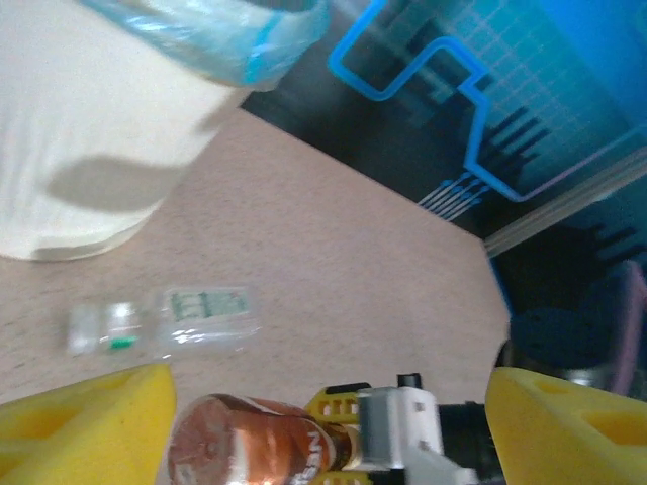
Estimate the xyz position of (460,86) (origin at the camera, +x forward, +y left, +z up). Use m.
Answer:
(0.674, -0.236, 0.268)

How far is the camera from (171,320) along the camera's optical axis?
34.5cm

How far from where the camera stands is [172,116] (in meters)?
0.24

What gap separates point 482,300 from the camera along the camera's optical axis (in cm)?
87.0

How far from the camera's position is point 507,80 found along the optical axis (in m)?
0.67

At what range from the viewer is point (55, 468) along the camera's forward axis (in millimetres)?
55

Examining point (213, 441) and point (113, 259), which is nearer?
point (213, 441)

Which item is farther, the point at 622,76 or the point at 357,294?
the point at 622,76

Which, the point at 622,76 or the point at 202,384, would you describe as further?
the point at 622,76

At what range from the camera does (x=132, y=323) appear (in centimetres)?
37.6

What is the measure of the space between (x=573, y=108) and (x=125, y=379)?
0.87 m

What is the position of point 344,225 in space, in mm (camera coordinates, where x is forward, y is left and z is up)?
(682, -36, 28)

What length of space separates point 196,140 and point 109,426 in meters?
0.25

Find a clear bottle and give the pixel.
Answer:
(162,320)

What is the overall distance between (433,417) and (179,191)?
397mm

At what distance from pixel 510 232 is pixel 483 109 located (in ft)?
1.33

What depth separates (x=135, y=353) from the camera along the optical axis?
365 mm

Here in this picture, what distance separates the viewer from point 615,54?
64.7 cm
